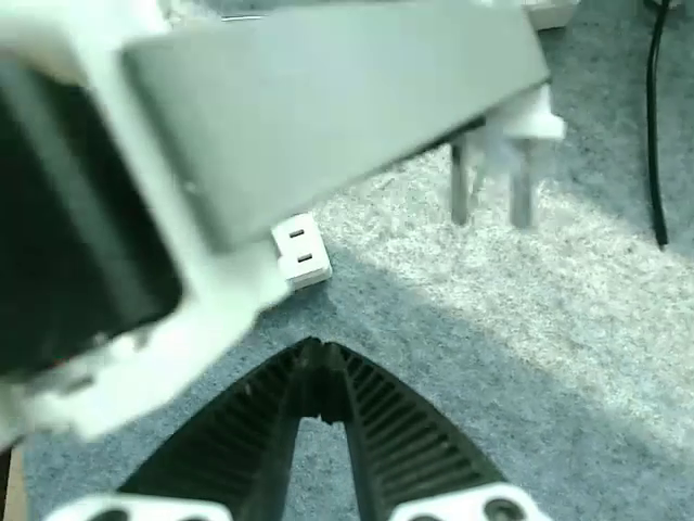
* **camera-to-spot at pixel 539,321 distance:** 23 cm.
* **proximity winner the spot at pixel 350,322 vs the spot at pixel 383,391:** The spot at pixel 383,391.
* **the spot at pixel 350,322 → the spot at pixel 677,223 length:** 17 cm.
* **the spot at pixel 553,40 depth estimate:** 26 cm.
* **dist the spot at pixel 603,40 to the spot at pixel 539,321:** 15 cm.
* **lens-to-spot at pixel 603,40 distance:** 26 cm.
